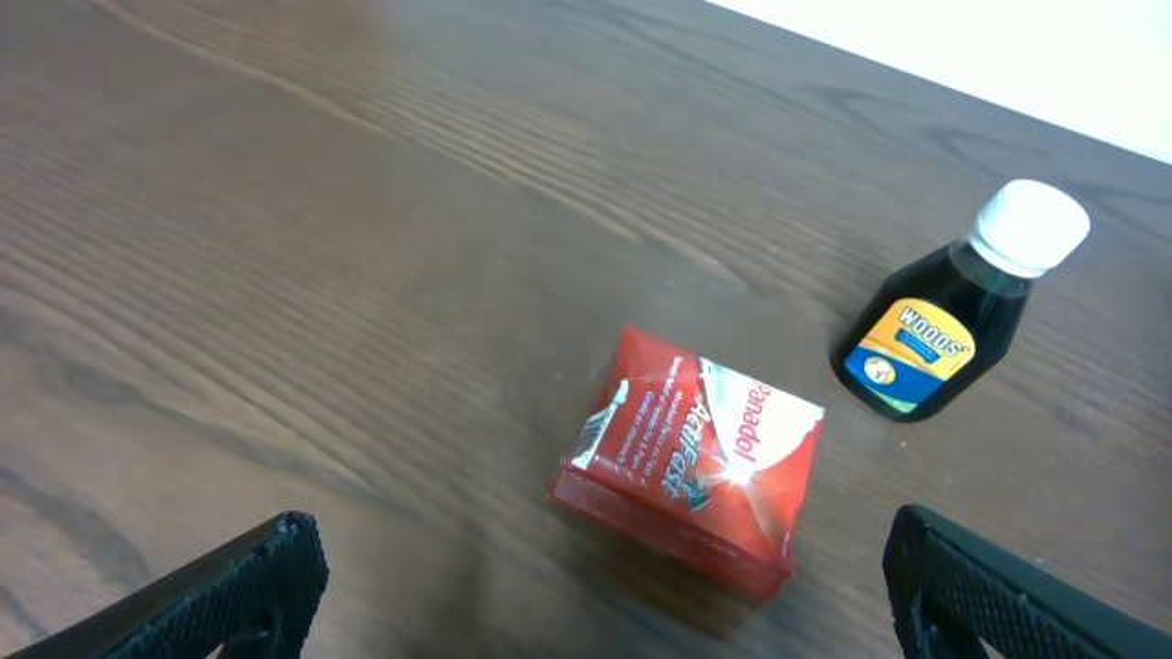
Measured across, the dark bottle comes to five centimetres.
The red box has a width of eight centimetres.
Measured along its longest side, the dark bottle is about eleven centimetres.
